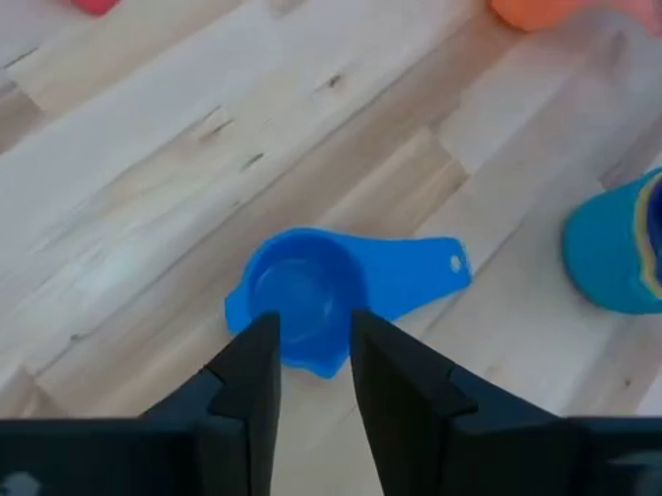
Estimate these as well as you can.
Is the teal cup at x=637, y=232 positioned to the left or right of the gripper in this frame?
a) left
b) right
b
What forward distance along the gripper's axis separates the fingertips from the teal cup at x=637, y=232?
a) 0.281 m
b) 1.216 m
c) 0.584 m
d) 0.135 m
d
